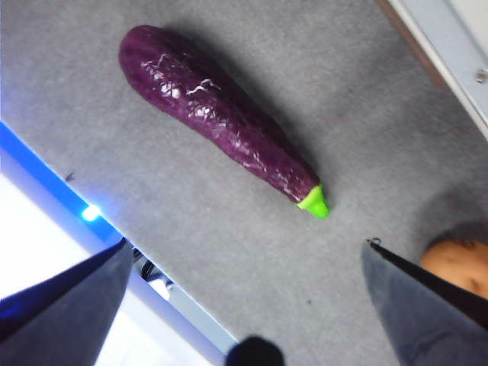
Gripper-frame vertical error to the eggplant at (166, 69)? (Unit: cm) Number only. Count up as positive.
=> 6.2
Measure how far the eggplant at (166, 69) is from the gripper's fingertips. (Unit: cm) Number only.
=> 11.4
